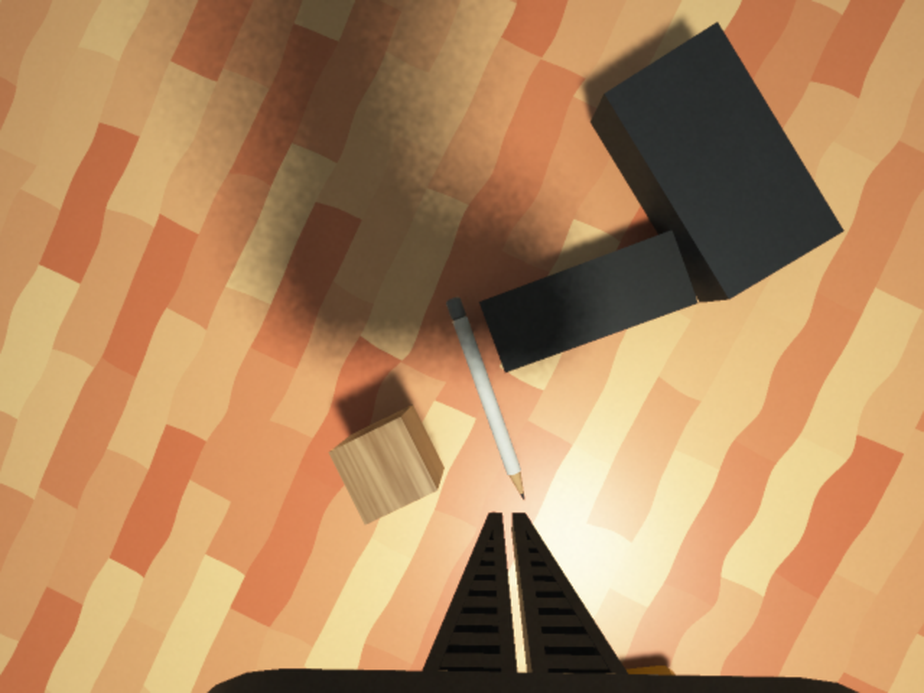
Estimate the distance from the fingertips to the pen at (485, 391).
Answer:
I'd put it at 9.3 centimeters.
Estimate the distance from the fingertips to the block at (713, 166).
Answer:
I'd put it at 15.8 centimeters.
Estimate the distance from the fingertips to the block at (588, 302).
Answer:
I'd put it at 10.8 centimeters.
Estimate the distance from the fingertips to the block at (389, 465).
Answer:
I'd put it at 7.8 centimeters.
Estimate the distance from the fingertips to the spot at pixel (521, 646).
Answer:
I'd put it at 13.6 centimeters.
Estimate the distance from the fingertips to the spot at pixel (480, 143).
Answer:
I'd put it at 16.7 centimeters.
